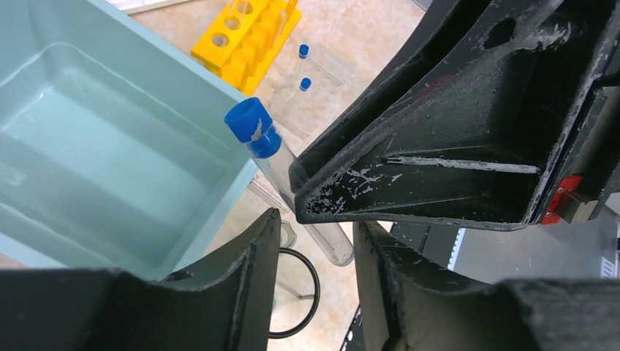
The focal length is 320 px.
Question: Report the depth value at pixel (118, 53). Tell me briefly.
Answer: Around 33.4cm.

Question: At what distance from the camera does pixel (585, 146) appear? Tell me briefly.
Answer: 9.4cm.

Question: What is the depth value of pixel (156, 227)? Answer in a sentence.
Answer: The camera is 38.1cm from pixel (156, 227).

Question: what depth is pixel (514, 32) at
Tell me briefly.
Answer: Somewhere near 7.9cm.

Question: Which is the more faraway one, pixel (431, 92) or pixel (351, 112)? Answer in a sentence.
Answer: Pixel (351, 112), it's more distant.

